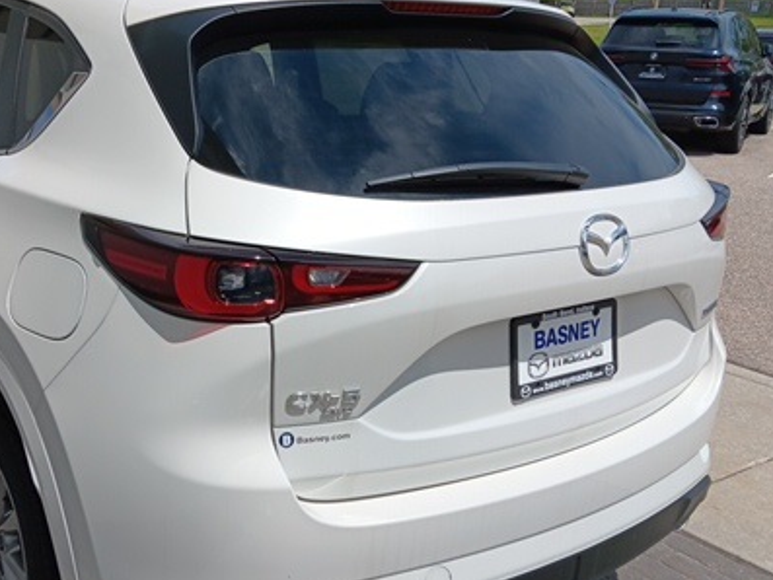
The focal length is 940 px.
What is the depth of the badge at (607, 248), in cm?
168.8
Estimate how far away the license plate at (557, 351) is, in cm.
182.2
